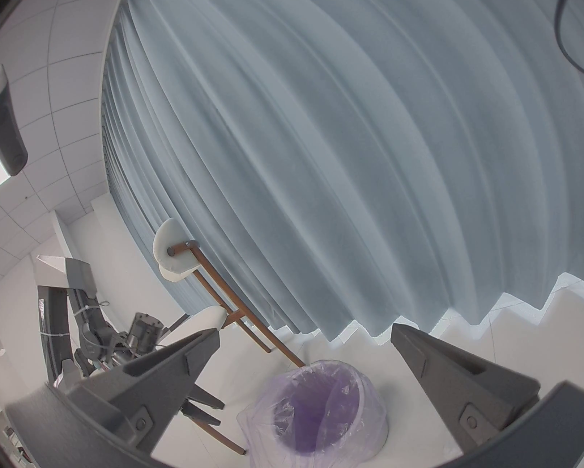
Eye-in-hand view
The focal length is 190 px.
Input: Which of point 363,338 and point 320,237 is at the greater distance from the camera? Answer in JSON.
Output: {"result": "point 363,338"}
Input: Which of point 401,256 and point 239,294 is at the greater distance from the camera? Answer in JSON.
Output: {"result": "point 239,294"}
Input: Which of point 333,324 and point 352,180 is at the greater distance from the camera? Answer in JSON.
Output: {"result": "point 333,324"}
